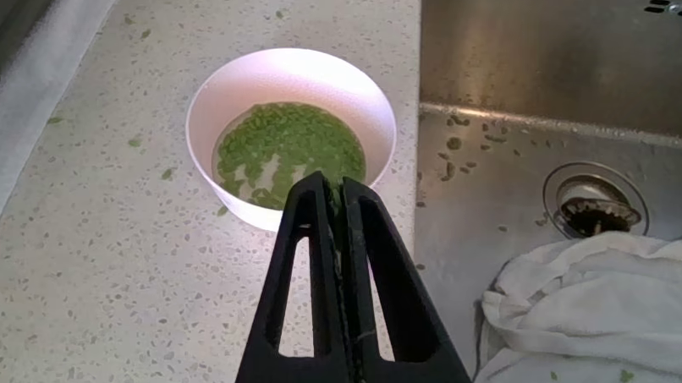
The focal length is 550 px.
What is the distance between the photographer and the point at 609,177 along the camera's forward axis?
656 mm

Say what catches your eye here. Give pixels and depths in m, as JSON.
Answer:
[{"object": "bowl", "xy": [288, 72], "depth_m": 0.338}]

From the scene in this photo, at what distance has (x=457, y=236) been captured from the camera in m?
0.599

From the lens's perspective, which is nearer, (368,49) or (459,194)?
(368,49)

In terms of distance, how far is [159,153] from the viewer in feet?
1.148

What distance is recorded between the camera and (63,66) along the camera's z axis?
1.240 feet

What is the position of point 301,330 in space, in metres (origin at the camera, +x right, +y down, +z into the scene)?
(-0.022, 0.077, 0.298)

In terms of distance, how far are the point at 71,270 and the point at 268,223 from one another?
11.9 centimetres

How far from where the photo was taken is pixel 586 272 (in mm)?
569

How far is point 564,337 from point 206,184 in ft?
1.233

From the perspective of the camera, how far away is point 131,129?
35.7cm

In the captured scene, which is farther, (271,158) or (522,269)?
(522,269)

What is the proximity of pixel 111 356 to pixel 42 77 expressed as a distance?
21.2 cm

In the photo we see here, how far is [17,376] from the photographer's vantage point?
0.267 meters

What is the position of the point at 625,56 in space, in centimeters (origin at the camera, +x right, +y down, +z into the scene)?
(29.2, -13.9, 59.8)

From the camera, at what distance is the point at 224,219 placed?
0.330m

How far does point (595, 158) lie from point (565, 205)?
0.078m

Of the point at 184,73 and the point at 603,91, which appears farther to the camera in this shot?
the point at 603,91
